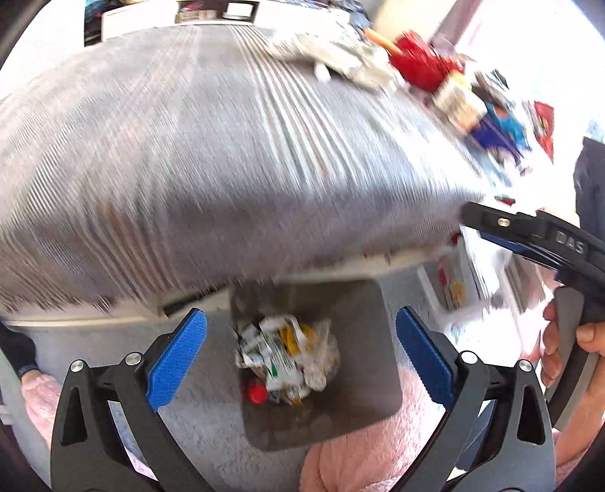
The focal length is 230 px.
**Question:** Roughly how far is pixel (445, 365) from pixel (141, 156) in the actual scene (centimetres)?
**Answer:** My estimate is 17.0 cm.

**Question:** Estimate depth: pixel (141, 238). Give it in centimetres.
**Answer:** Somewhere near 11.1 cm.

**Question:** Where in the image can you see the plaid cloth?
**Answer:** (227, 170)

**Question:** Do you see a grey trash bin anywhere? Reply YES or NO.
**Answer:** YES

